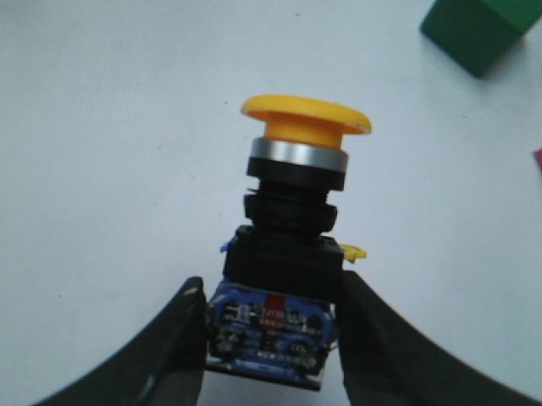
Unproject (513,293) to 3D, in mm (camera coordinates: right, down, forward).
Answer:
(134, 55, 230)

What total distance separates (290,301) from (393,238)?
0.467 feet

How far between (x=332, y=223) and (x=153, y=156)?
0.151m

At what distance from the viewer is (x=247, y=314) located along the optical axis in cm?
10.7

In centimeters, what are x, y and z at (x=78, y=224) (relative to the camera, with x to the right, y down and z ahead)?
(-10.3, 1.7, 22.8)

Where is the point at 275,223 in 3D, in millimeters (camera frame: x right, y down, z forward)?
(2, 8, 111)

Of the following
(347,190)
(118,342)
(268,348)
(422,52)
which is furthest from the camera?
(422,52)

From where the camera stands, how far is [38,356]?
21.1 centimetres

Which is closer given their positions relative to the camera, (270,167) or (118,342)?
(270,167)

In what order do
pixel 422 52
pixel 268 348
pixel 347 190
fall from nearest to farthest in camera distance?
1. pixel 268 348
2. pixel 347 190
3. pixel 422 52

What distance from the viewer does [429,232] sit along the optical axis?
23.6 centimetres

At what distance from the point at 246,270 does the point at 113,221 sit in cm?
14.6

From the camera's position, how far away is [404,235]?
235mm

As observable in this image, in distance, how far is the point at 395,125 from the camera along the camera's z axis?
9.83 inches

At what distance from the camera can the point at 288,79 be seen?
0.254 m

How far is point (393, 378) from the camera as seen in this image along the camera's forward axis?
7.1 cm

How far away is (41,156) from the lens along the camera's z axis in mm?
235

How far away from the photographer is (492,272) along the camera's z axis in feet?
0.763

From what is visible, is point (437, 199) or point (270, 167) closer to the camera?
point (270, 167)

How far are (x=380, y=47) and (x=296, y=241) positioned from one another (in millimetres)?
193

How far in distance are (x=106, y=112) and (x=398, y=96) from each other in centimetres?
17.4

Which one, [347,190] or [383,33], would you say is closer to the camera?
[347,190]
